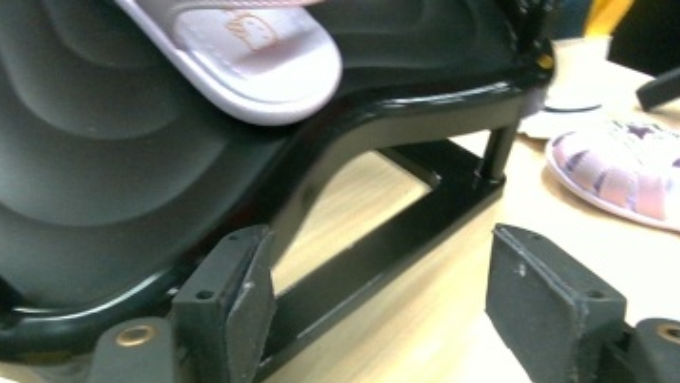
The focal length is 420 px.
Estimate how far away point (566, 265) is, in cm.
8.1
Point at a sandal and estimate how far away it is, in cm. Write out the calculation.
Position in the image: (620, 162)
Edges: (638, 222), (671, 131)
Span in the image = √((671 − 638)² + (222 − 131)²) = 97 px
Real span ≈ 5.7 cm
Depth = focal length × real span / span in the image = 420 × 5.7 / 97 = 24.7 cm
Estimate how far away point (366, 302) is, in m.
0.228
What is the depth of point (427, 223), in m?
0.250
